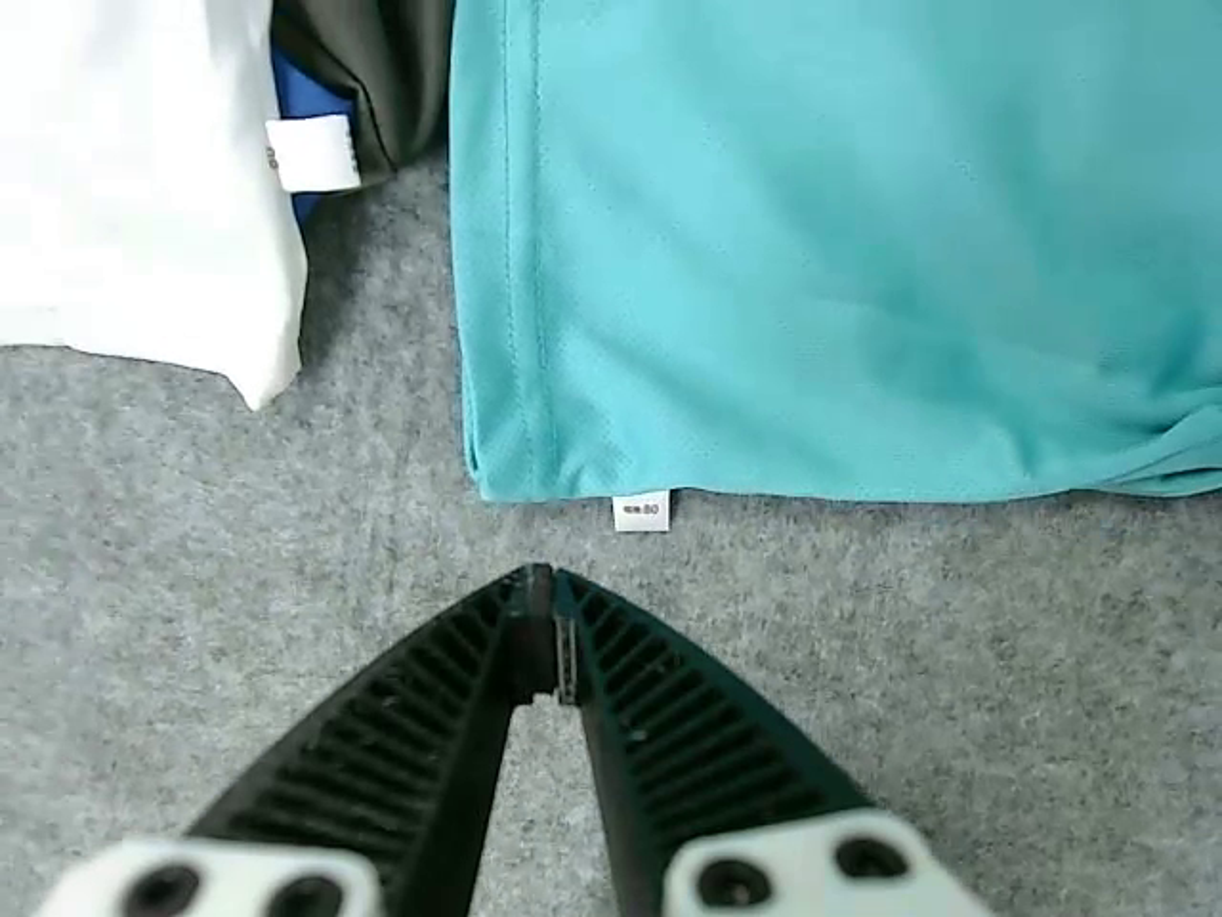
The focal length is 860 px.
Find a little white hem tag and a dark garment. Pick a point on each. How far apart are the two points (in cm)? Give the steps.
Little white hem tag: at (638, 511), depth ≈ 22.0 cm
Dark garment: at (361, 77), depth ≈ 18.2 cm
Difference across the image ≈ 11.1 cm
Depth difference = 22.0 − 18.2 = 3.8 cm
Straight-line distance = √(difference across the image² + depth difference²) = √(11.1² + 3.8²) = 11.7 cm
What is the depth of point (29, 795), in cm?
24.8
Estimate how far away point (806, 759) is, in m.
0.09
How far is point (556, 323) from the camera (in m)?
0.21
